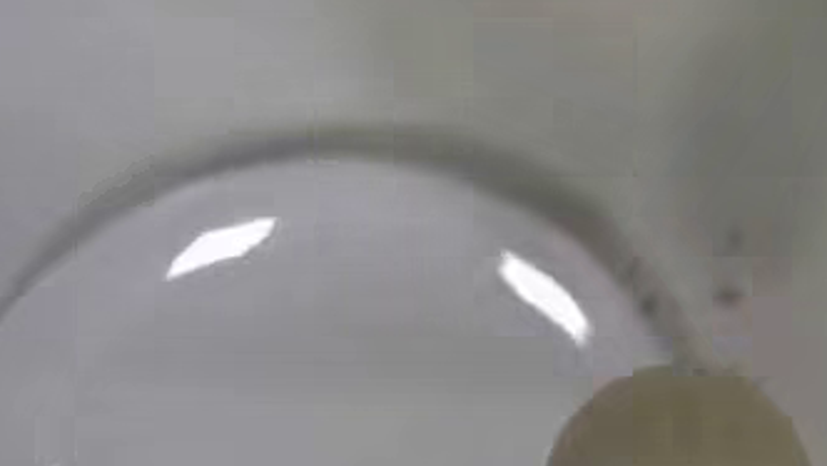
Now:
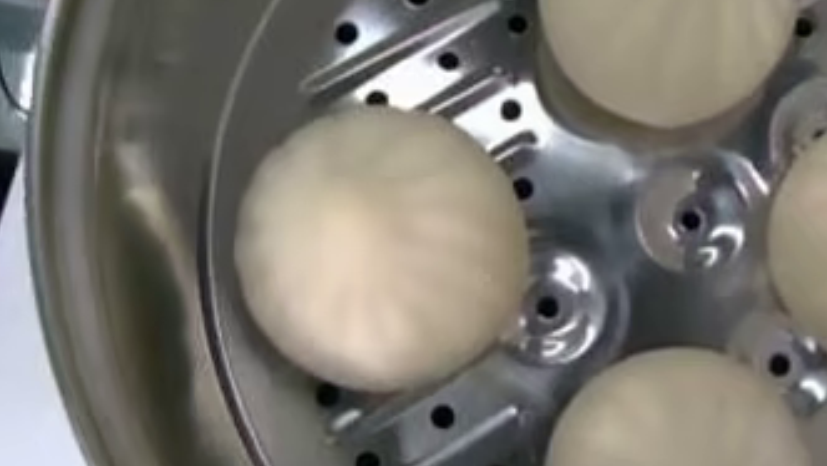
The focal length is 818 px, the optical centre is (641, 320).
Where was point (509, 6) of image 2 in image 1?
out of view
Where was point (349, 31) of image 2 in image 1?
out of view
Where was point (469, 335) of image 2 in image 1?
out of view
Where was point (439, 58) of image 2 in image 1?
out of view
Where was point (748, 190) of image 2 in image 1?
out of view
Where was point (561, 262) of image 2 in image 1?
out of view
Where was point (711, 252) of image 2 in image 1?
out of view
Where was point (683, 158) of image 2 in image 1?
out of view
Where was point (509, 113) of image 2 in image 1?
out of view
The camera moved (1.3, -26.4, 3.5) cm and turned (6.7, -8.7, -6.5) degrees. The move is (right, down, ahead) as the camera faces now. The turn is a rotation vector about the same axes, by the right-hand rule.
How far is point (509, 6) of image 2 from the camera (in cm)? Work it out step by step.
Same point in image 1: out of view, so can't triangulate
Depth: about 25.5 cm
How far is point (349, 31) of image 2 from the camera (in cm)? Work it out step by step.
Same point in image 1: out of view, so can't triangulate
Depth: about 25.0 cm
